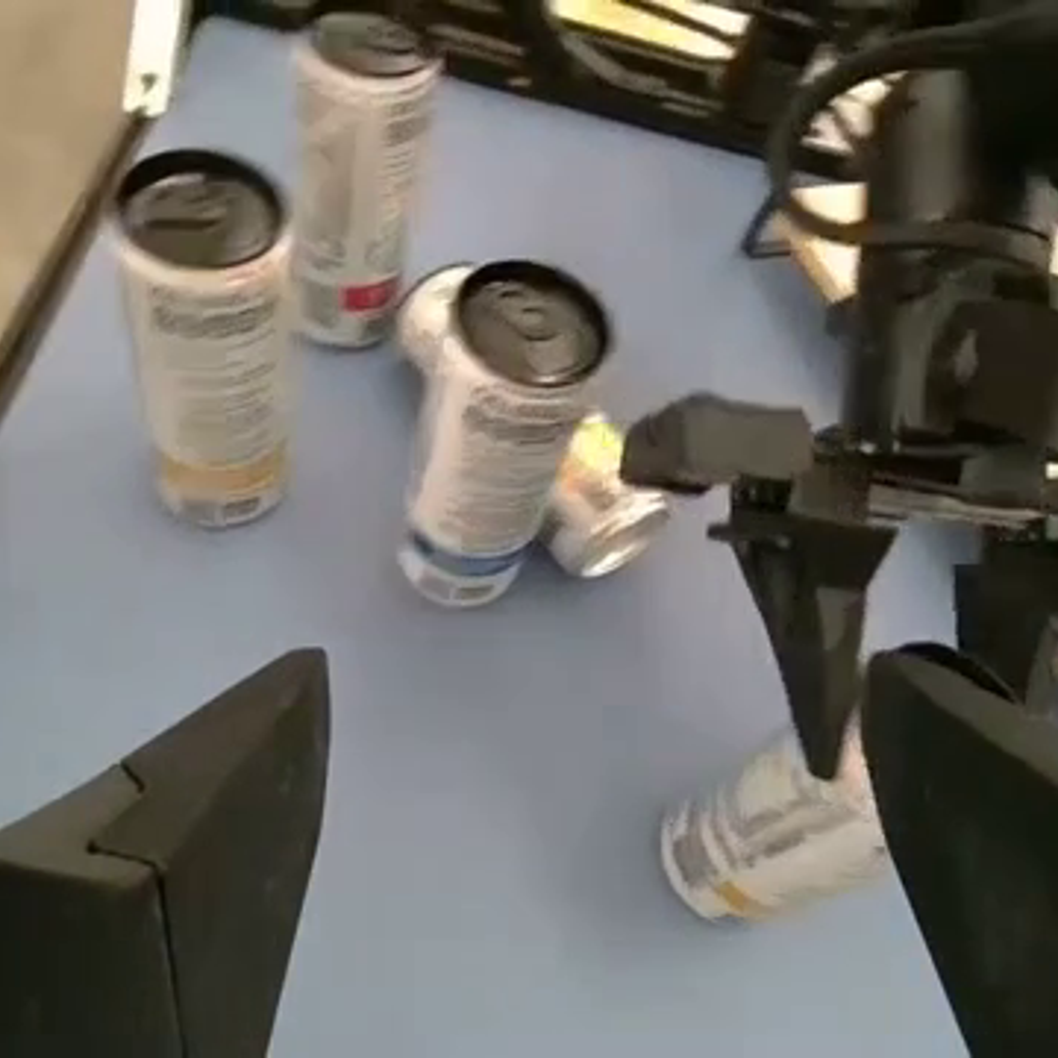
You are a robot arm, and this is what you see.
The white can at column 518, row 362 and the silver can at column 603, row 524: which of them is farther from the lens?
silver can
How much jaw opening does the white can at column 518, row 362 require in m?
0.050
